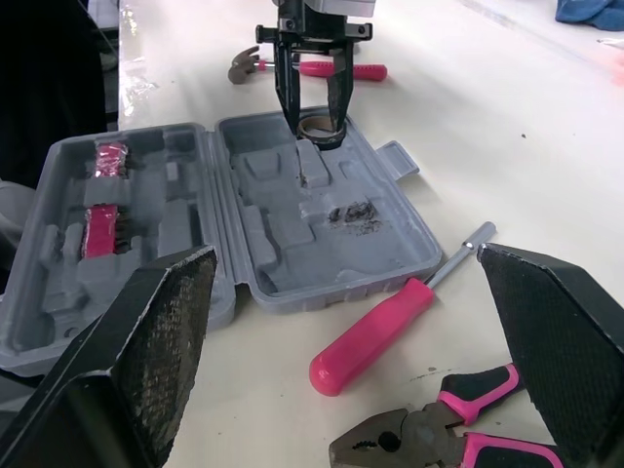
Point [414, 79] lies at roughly 45.0 centimeters from the camera.
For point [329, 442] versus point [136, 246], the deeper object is point [136, 246].
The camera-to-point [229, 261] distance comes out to 22.9 centimeters.
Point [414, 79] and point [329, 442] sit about 40.6 centimeters from each other.
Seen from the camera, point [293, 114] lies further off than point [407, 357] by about 10.4 centimeters.
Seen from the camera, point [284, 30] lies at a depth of 28.3 centimeters.
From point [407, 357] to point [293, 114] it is 20.7 centimeters.
